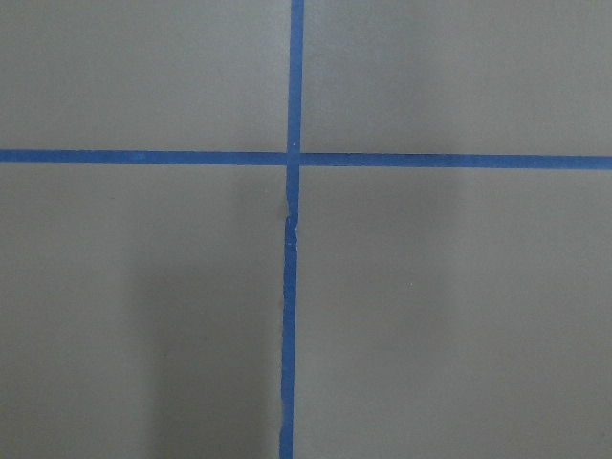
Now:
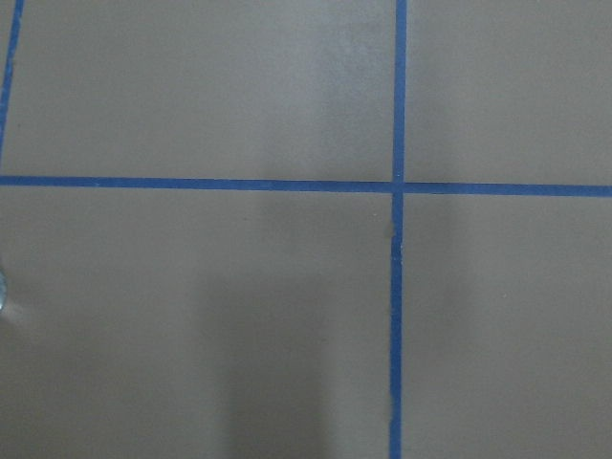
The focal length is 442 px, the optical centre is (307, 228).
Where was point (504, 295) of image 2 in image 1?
[412, 284]
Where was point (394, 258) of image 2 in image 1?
[288, 243]
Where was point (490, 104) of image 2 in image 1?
[403, 60]
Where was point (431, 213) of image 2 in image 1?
[332, 190]
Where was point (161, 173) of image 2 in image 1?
[9, 140]
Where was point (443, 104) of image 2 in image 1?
[348, 59]
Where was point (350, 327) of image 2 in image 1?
[236, 323]
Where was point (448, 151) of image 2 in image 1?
[354, 116]
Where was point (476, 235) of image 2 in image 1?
[383, 216]
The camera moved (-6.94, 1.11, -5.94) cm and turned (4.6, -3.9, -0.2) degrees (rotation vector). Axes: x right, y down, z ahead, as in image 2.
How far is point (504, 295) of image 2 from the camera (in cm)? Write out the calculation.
In image 1: (412, 284)
Lens distortion: small
Without the rotation = (412, 284) rotated by (-4.6, 3.9, 0.2) degrees = (446, 322)
Disparity in x = 446 - 504 = -58 px
Pixels from centre = 446 - 307 = 139 px
Depth = (focal length · move right - pixels from centre · move ahead) / disparity = (442 · (-6.94) - 139 · (-5.94)) / (-58) = (-3067.48 - (-825.66)) / (-58) = -2241.82 / (-58) = 38.7 cm
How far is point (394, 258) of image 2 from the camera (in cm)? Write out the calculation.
In image 1: (288, 243)
Lens distortion: small
Without the rotation = (288, 243) rotated by (-4.6, 3.9, 0.2) degrees = (318, 279)
Disparity in x = 318 - 394 = -76 px
Pixels from centre = 318 - 307 = 11 px
Depth = (focal length · move right - pixels from centre · move ahead) / disparity = (442 · (-6.94) - 11 · (-5.94)) / (-76) = (-3067.48 - (-65.34)) / (-76) = -3002.14 / (-76) = 39.5 cm
